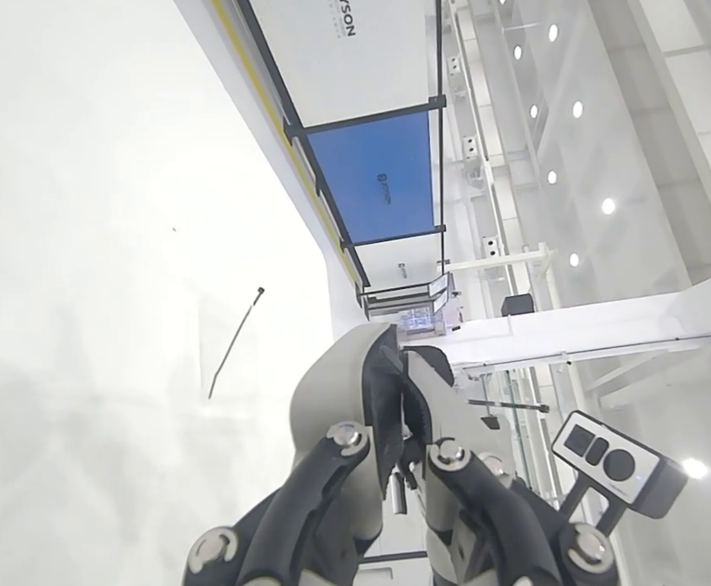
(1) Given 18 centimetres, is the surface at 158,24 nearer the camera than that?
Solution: Nope
